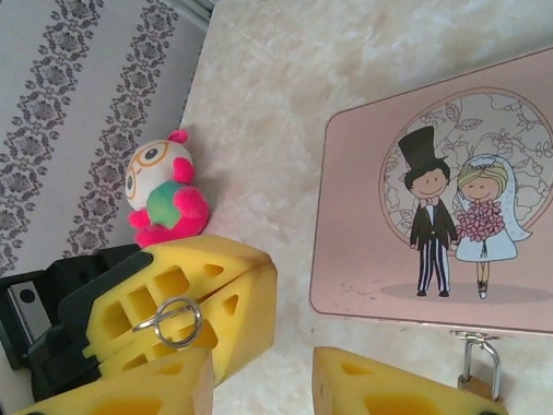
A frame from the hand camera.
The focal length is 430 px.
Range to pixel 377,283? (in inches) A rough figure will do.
12 inches.
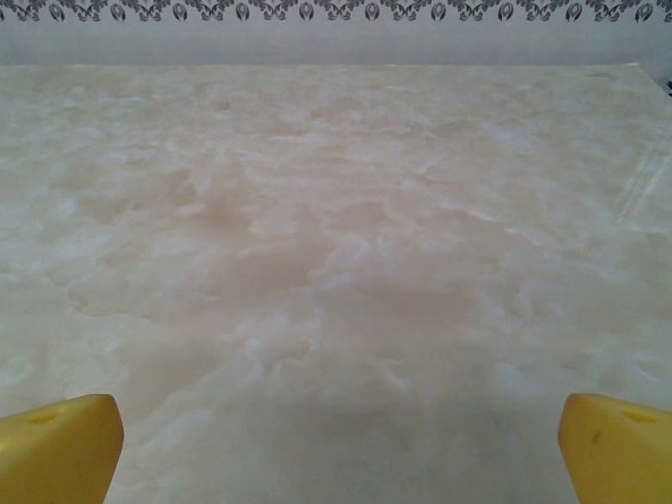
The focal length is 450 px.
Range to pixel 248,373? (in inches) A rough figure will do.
8 inches.
